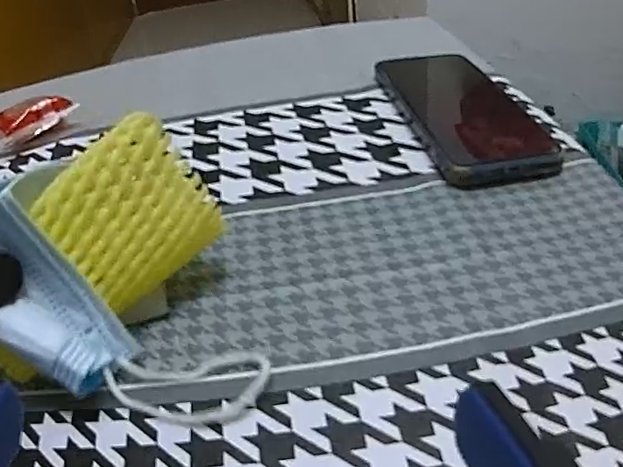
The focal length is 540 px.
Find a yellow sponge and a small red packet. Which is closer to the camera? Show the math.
Yellow sponge: at (126, 209), depth ~ 21.5 cm
Small red packet: at (18, 123), depth ~ 38.9 cm
Compare the depths: 21.5 < 38.9
Closer to the camera: yellow sponge
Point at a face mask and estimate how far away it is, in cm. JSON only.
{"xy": [58, 324], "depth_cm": 19.6}
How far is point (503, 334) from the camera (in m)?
0.194
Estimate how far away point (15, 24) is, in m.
1.730
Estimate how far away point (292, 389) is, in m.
0.194
